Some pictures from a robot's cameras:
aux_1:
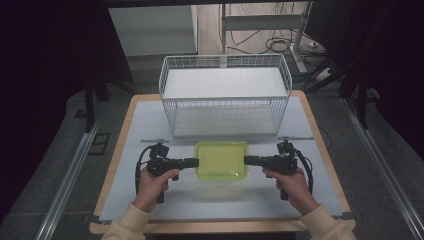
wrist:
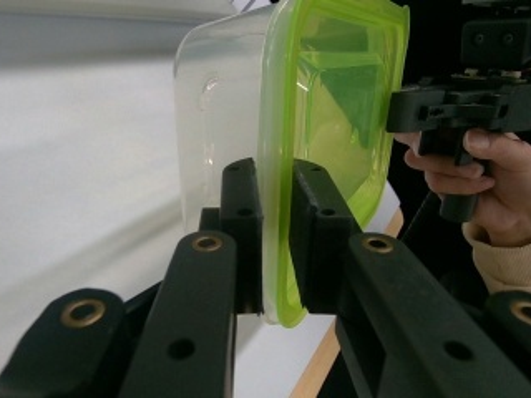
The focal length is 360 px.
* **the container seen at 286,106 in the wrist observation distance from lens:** 10.1 cm
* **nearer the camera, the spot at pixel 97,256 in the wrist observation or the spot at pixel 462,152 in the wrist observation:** the spot at pixel 97,256 in the wrist observation
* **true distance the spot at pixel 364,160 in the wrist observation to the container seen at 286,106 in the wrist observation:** 12.3 cm
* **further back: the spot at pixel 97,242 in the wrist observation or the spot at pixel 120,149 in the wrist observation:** the spot at pixel 120,149 in the wrist observation
